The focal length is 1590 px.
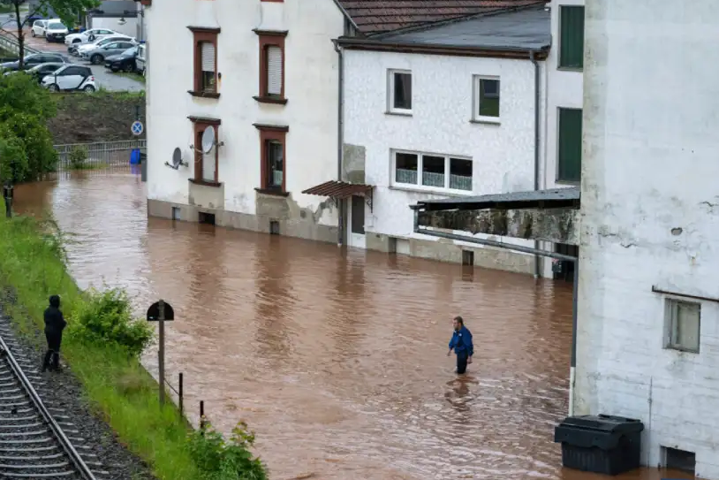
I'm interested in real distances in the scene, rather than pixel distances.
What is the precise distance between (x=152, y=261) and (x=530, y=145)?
9.95 metres

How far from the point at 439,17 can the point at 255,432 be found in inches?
833

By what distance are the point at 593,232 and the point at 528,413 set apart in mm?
4259

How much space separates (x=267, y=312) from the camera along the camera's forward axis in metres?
33.8

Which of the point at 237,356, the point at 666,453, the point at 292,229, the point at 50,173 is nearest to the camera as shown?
the point at 666,453

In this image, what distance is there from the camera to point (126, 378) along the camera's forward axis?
2456 cm

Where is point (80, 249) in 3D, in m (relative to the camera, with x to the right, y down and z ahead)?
(-7.20, 0.25, 41.21)

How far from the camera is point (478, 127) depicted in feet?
126

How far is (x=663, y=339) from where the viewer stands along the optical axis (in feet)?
71.2

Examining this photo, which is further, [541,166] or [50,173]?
[50,173]

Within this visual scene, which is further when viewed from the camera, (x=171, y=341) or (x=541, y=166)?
(x=541, y=166)

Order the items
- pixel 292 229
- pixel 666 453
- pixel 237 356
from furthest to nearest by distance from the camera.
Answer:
pixel 292 229, pixel 237 356, pixel 666 453

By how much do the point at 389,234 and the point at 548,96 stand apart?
6163 mm

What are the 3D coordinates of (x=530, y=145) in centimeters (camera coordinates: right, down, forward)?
(403, -223, 3747)

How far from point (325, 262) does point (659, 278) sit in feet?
62.0

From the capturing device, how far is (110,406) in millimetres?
23092

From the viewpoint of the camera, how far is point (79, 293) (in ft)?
106

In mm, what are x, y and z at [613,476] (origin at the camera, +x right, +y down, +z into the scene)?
(3470, 3223, 21692)

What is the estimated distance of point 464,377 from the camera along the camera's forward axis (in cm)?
2787

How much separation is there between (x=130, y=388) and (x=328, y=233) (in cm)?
1863

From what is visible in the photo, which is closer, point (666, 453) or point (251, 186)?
point (666, 453)

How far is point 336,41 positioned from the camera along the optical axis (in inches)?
1616

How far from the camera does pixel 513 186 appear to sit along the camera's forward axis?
37.7 m
